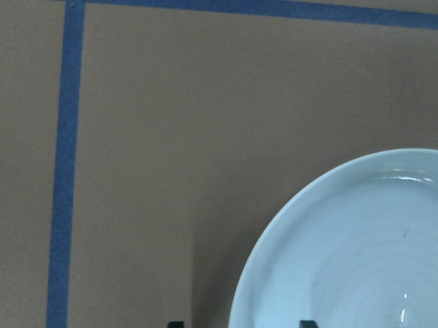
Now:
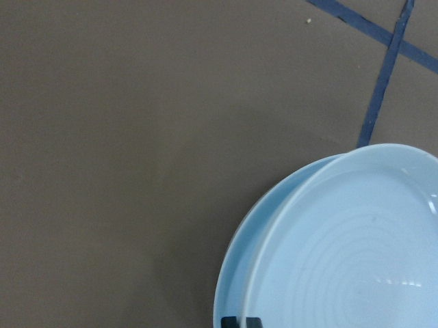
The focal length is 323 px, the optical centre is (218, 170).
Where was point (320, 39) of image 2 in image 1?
out of view
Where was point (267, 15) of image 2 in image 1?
out of view
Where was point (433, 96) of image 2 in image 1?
out of view
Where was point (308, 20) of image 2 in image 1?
out of view
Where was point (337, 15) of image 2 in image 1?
out of view
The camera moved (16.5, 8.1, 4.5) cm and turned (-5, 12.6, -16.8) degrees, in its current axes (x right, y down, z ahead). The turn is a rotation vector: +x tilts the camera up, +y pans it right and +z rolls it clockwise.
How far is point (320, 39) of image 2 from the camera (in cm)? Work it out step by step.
Same point in image 1: out of view, so can't triangulate
Depth ≈ 21.4 cm
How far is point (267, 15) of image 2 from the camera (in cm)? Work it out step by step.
Same point in image 1: out of view, so can't triangulate
Depth ≈ 20.2 cm
